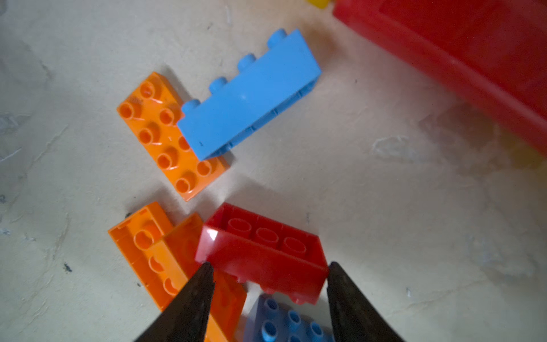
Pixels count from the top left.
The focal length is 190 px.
Query: Quick sanity check: is the orange brick at column 151, row 112 closer than 0.063 meters to the end effector tips?
Result: No
Query: The red lego at column 249, row 246 sideways from the fingers: how far, in m? A rough figure will do. Just the number. Positive means left.
Result: 0.01
Query: Relative move from jaws to the blue brick at column 274, row 80, in m? A rough figure will do. Just the number. Positive means left and up and forward.
Result: [0.00, 0.08, 0.03]
Query: Check the wrist cam and decide if the hand goes up or down to aim at the red lego at column 249, row 246.
Result: up
